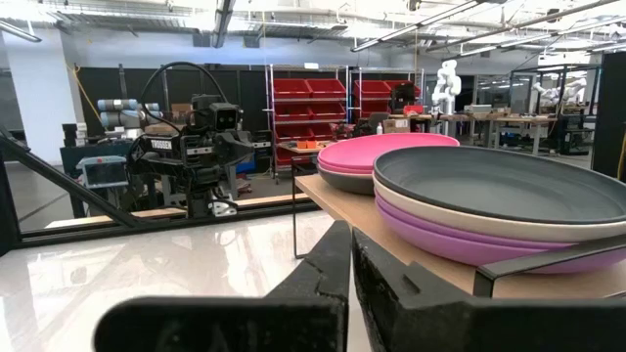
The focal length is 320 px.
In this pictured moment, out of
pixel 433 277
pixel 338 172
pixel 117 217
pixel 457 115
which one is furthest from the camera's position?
pixel 457 115

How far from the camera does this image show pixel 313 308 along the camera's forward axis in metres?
0.04

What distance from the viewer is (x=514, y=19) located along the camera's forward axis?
4.89 m

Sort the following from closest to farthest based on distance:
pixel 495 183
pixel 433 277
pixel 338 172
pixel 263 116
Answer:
pixel 433 277
pixel 495 183
pixel 338 172
pixel 263 116

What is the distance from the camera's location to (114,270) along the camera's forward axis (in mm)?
520

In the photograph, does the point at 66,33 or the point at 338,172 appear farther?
the point at 66,33

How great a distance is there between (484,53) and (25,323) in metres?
6.32

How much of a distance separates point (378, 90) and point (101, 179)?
3545 mm

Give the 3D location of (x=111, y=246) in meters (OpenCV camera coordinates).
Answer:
(-0.394, 0.135, 0.611)

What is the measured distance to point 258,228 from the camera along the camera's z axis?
689 mm

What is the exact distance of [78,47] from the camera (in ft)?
14.25

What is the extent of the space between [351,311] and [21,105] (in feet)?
17.44

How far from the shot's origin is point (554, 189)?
274 millimetres

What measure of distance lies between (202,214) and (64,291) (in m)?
0.30

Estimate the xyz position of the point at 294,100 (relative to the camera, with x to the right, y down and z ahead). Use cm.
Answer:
(-22.9, -94.2, 386.4)

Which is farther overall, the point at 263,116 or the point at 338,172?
the point at 263,116

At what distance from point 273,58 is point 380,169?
5.08 metres

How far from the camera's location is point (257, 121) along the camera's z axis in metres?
3.93

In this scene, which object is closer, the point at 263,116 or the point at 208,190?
the point at 208,190

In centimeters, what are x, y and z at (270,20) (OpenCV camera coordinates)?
(-61.1, -222.7, 445.7)

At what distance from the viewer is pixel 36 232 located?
2.154ft

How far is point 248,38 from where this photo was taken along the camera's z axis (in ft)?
15.92

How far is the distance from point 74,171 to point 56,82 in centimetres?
277.4
